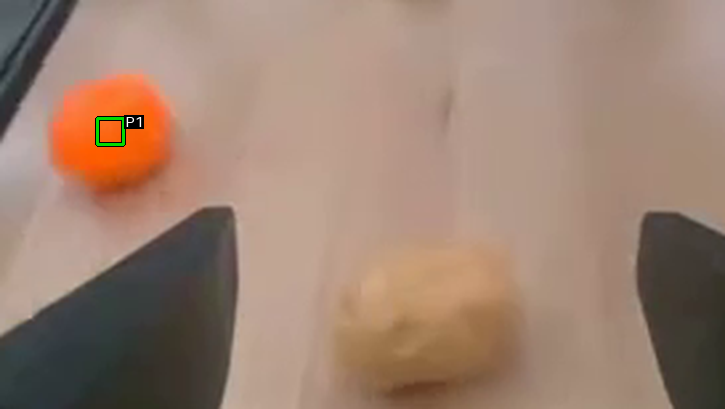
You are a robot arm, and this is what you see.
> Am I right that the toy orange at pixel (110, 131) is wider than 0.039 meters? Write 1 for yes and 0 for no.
1
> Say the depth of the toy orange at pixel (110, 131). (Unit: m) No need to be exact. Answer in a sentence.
The camera is 0.36 meters from the toy orange at pixel (110, 131).
